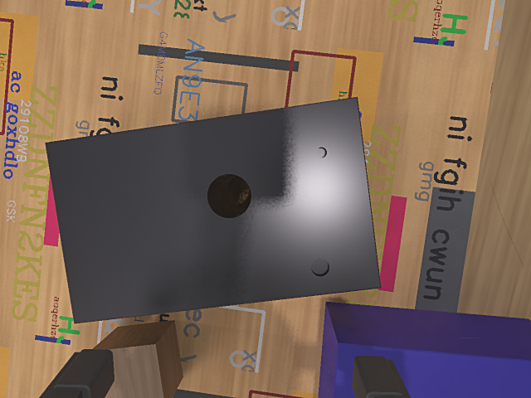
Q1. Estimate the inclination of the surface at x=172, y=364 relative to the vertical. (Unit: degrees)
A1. 0°

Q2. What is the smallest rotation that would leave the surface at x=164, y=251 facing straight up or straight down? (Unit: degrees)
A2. 0°

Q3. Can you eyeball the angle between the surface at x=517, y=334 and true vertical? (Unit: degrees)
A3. 0°

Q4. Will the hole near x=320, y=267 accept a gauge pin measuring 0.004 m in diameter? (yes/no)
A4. yes

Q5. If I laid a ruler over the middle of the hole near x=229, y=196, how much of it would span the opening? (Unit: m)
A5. 0.019 m

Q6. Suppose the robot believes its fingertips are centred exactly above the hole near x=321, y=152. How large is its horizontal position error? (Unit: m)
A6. 0.084 m

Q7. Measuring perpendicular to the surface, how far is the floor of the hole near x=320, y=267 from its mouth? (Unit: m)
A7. 0.004 m

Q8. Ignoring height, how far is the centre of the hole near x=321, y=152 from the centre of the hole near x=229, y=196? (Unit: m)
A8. 0.043 m

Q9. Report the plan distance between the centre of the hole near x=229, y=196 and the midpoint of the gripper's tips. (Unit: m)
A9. 0.060 m

